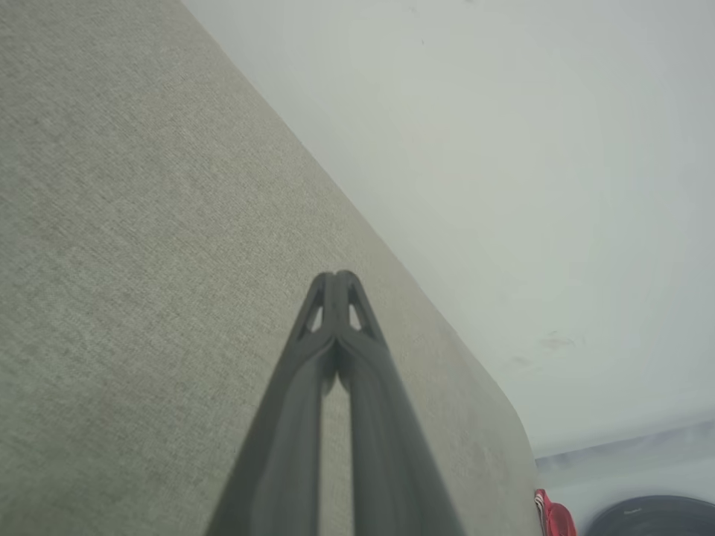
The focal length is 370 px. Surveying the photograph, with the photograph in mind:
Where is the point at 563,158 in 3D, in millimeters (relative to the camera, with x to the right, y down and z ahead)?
(346, -184, 605)

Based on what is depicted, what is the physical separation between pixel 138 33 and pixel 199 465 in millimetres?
299

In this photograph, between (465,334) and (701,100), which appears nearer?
(701,100)

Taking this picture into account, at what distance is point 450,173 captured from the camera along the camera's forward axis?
0.634m

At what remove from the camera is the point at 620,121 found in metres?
0.565

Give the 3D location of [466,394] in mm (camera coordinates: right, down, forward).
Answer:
(136, 157, 460)

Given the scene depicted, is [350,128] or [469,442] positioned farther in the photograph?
[350,128]

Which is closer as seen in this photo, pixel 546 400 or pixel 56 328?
pixel 56 328

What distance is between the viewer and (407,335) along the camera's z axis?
15.51 inches

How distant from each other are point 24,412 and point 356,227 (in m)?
0.337

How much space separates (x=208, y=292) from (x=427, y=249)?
57.4 cm

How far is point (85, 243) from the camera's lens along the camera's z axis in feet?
0.531

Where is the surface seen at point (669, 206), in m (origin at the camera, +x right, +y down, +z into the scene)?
(0.564, -0.111, 0.644)

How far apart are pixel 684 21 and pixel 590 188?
0.264 meters

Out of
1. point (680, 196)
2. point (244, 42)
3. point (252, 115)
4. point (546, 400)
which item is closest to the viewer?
point (252, 115)

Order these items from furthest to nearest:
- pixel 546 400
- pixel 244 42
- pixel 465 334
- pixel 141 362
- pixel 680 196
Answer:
pixel 546 400 → pixel 465 334 → pixel 680 196 → pixel 244 42 → pixel 141 362

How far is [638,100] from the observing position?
21.50 inches

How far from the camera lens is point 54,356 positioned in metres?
0.137

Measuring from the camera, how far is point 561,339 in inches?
33.57

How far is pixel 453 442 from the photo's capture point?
368 mm

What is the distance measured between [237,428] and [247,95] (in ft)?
1.047

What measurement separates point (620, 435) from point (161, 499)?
1.315 meters

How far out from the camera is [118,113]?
0.683ft
